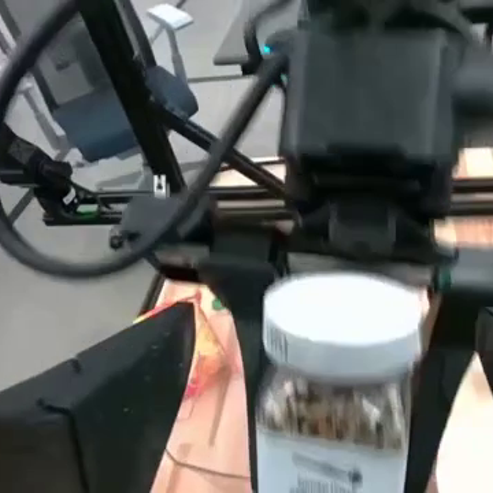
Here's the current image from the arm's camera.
Query: In the real world, how wide is the white lid at 341,315 in cm? Number only.
Result: 4.1
